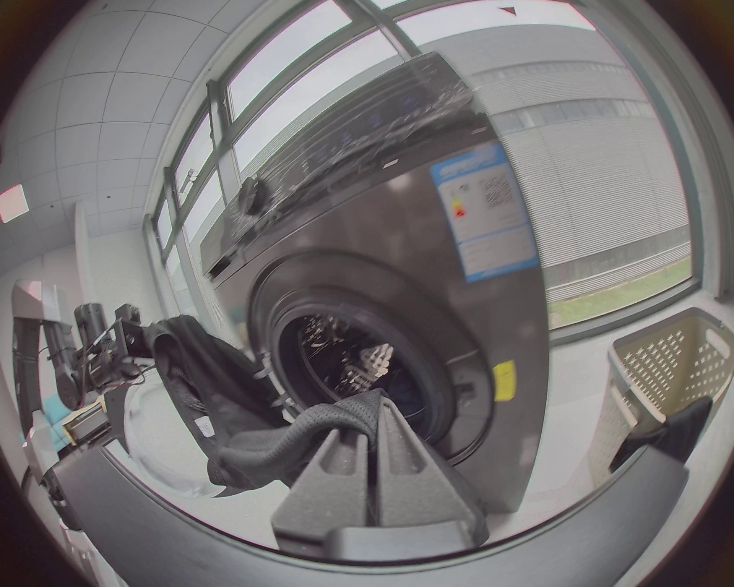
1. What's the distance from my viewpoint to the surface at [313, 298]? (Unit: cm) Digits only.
27.0
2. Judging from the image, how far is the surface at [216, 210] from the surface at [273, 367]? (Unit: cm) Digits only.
186.6
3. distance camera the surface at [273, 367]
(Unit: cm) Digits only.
38.6
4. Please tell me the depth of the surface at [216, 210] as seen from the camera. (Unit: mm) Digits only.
1477
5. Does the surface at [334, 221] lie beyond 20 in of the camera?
no
